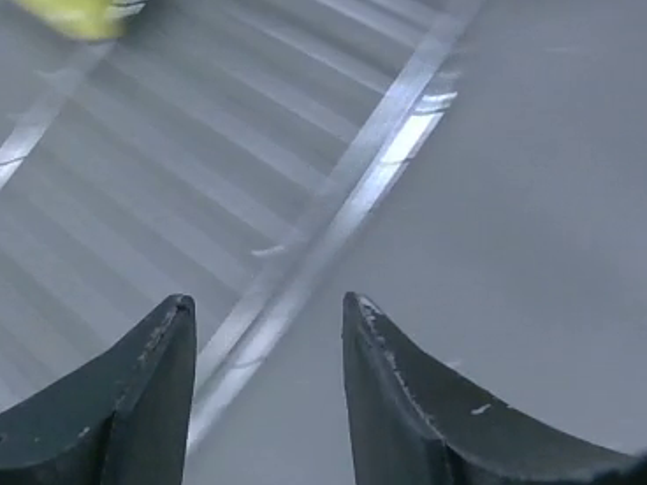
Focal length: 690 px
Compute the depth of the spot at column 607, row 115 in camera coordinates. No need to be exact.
I'd estimate 34 cm.
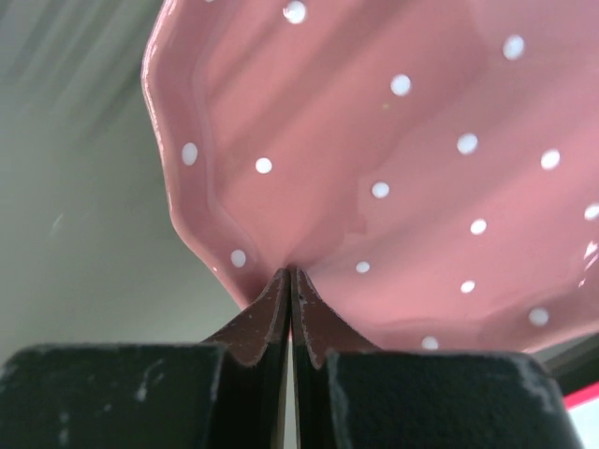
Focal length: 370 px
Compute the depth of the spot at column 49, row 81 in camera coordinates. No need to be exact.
I'd estimate 12 cm.
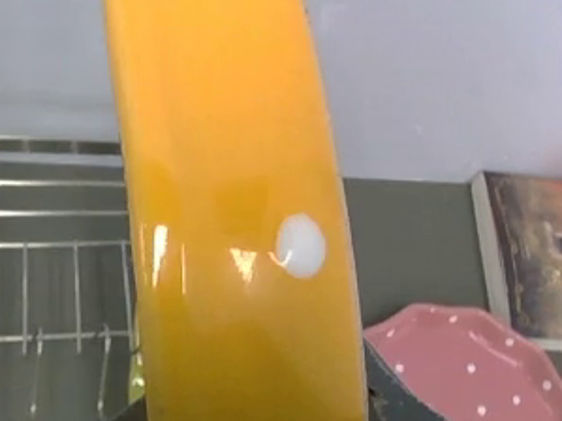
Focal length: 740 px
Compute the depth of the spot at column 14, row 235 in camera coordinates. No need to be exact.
I'd estimate 48 cm.
